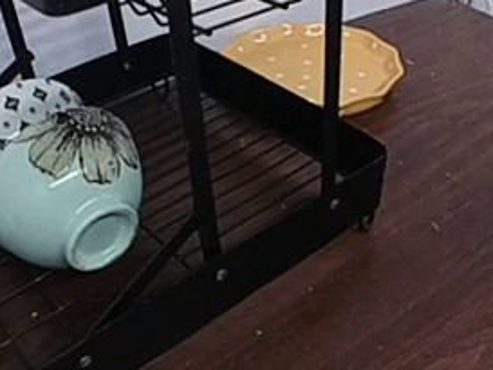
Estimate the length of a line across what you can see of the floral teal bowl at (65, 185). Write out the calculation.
True size ≈ 9.7 cm
Edges: (61, 112), (61, 268)
Size in pixels = 268 - 112 = 156 px
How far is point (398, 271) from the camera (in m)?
0.432
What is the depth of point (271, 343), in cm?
38.8
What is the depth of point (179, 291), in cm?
33.9
